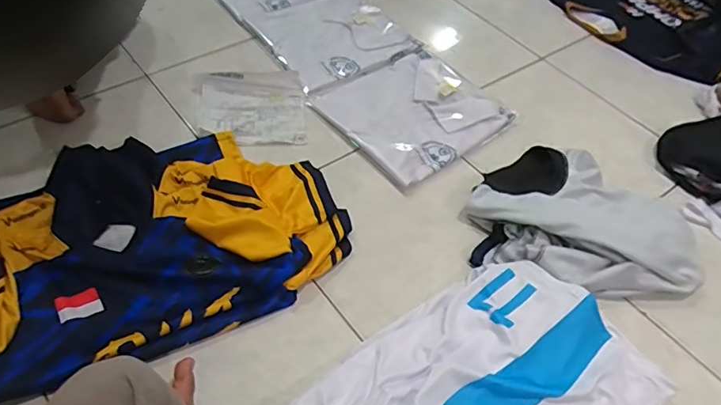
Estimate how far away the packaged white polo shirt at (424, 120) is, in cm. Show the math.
Endpoints: (309, 101), (514, 116)
Actual size: about 41.5 cm
Size in the image = sqrt((514 - 309)^2 + (116 - 101)^2) = 206 px
Focal length: about 500 px
Distance from the camera = focal length * actual size / size in the image = 500 * 41.5 / 206 = 100.7 cm
